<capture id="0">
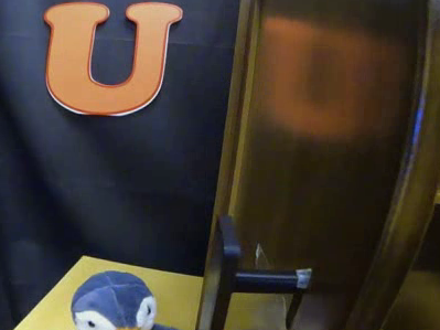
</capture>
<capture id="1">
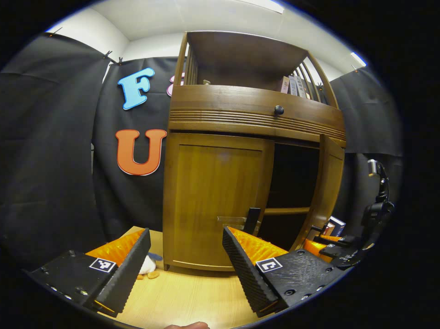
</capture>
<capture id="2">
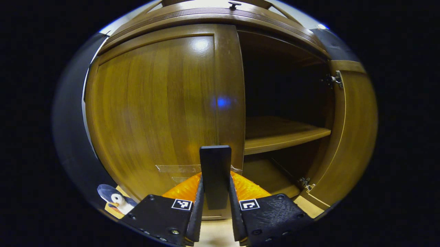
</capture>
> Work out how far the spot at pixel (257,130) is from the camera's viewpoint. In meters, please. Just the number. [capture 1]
0.346
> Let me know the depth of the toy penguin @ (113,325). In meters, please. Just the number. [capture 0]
0.314
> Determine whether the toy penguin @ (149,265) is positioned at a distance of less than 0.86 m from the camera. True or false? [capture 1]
true
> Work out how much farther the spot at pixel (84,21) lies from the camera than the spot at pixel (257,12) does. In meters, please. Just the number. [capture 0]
0.371
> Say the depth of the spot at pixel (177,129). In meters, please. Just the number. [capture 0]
0.737
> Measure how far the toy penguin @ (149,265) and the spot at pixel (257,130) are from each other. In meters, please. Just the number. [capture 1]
0.609
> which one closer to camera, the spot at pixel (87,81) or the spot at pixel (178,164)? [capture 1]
spot at pixel (178,164)
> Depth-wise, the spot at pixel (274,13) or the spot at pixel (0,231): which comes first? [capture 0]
spot at pixel (274,13)
